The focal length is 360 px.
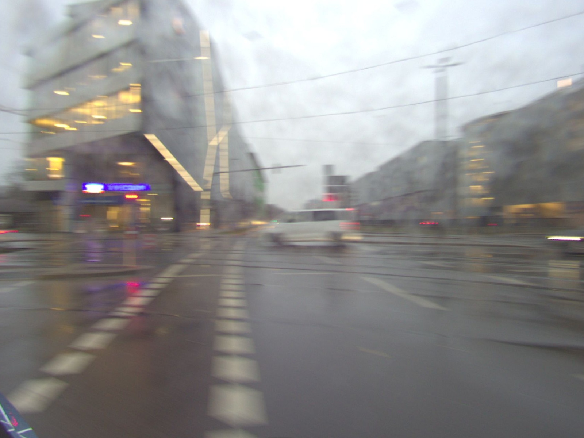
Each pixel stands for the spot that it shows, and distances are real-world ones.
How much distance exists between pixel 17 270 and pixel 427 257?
13.4 m

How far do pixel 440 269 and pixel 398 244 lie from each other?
404 inches

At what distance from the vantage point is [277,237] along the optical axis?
19221 millimetres

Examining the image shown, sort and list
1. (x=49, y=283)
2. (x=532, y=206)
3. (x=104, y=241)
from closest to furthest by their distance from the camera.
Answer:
(x=49, y=283) < (x=104, y=241) < (x=532, y=206)

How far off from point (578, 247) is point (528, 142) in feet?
226

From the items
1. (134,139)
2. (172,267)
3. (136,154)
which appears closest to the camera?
(172,267)

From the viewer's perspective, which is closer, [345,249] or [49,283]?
[49,283]

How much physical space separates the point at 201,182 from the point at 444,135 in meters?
29.6

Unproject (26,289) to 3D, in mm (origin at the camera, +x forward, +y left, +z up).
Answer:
(7604, 5642, -1468)

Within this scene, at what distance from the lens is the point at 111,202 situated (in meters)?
36.3

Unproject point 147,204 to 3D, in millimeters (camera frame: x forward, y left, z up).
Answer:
(40514, 16233, 1536)

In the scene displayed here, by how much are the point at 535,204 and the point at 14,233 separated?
8033 cm

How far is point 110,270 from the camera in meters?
9.63

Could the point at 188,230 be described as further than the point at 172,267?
Yes

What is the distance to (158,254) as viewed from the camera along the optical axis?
16338 mm

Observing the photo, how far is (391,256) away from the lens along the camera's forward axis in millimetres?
14443

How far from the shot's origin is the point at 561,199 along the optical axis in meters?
62.3

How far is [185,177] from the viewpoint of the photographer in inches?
1528

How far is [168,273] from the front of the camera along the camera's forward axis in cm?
974

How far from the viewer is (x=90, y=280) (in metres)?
8.87

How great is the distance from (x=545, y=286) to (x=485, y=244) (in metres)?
12.3

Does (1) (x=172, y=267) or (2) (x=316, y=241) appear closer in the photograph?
(1) (x=172, y=267)

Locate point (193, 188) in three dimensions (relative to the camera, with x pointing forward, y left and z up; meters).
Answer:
(42.11, 11.53, 3.39)
